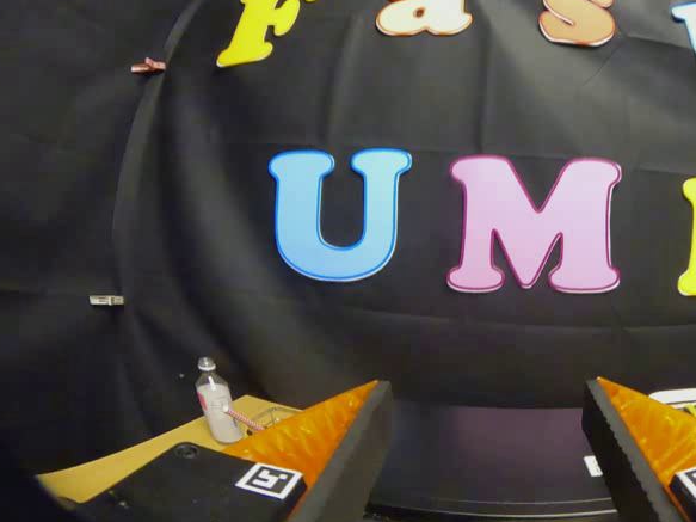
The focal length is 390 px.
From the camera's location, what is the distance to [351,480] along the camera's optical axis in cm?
9.3

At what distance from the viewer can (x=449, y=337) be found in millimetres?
757

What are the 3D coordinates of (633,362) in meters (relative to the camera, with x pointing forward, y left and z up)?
(0.626, -0.560, -0.264)

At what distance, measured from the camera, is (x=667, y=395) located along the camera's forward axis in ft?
1.258

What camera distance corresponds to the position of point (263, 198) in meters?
0.889

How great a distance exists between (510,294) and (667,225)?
15.01 inches

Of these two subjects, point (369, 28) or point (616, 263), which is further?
point (369, 28)

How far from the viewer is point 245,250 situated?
2.950 feet

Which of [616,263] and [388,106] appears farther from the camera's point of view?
[388,106]

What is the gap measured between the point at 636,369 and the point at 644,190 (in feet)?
1.464

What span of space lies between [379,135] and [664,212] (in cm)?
64.4

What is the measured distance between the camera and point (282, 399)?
2.904 feet

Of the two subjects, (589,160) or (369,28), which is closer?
(589,160)

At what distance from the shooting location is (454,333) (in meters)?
0.753

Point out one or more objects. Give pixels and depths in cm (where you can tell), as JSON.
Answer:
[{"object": "toaster oven", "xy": [490, 497], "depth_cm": 24.3}, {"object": "small clear bottle", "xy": [215, 401]}]

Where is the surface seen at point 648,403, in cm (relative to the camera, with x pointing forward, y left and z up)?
(9.2, -9.1, -5.8)

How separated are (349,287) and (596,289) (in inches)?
19.95

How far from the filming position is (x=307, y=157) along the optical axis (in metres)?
0.852
